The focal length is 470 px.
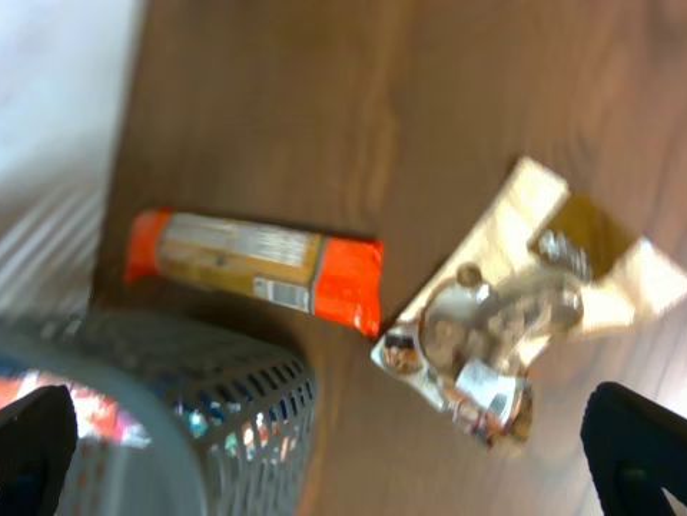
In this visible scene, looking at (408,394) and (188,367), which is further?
(408,394)

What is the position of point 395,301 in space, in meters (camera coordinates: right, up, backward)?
(0.051, -0.043, -0.460)

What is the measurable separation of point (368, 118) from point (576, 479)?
38.4 cm

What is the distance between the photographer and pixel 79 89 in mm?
508

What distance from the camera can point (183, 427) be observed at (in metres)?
0.217

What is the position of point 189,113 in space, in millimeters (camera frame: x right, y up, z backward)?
(-179, 167, -534)

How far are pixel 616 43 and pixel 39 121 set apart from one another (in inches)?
21.95

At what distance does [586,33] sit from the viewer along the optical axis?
15.87 inches

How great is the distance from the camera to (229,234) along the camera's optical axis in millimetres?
478

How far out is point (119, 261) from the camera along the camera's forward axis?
1.871ft

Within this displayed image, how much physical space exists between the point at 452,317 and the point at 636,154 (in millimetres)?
207

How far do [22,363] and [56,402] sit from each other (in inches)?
7.99

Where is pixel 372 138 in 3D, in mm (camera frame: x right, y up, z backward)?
(29, 119, -465)

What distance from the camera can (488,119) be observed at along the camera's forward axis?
0.430 metres

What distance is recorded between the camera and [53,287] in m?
0.535

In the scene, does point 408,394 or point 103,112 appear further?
point 103,112

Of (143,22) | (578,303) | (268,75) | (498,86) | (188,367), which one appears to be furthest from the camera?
(143,22)

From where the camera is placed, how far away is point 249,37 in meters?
0.507

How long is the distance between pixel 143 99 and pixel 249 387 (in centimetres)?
40.2

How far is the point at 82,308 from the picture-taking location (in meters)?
0.580

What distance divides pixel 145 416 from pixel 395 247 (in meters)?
0.295

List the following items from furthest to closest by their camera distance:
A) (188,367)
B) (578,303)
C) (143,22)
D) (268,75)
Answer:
(143,22) → (268,75) → (578,303) → (188,367)
